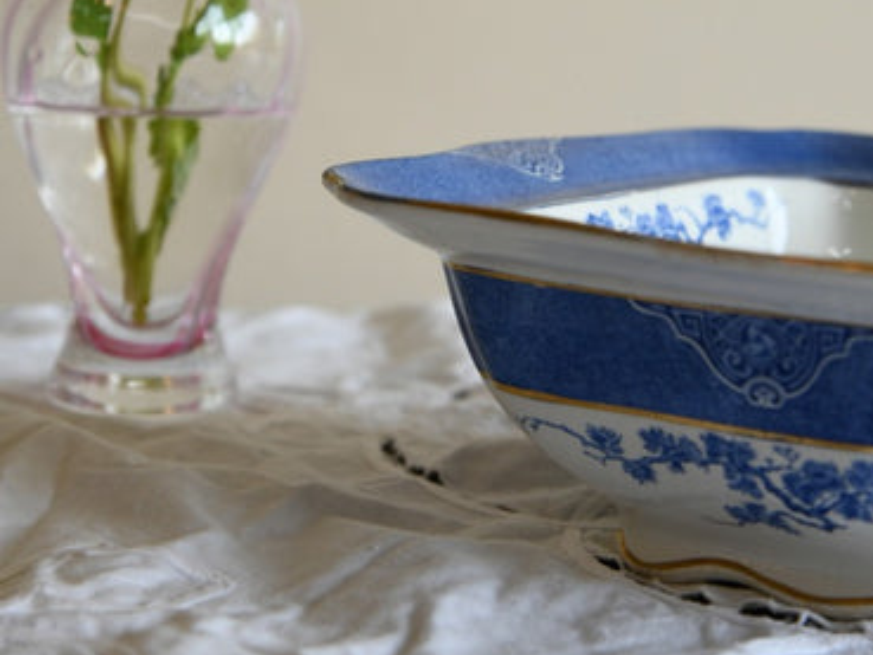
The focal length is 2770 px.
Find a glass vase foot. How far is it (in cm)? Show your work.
Position in the image: (140, 379)
Edge pixels: (50, 377), (235, 384)
Apparent size = √((235 - 50)² + (384 - 377)²) = 185 px
Real size ≈ 5.0 cm
Depth = focal length × real size / apparent size = 2770 × 5.0 / 185 = 74.9 cm
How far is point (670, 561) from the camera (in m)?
0.609
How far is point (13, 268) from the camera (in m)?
0.996
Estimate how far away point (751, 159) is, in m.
0.771
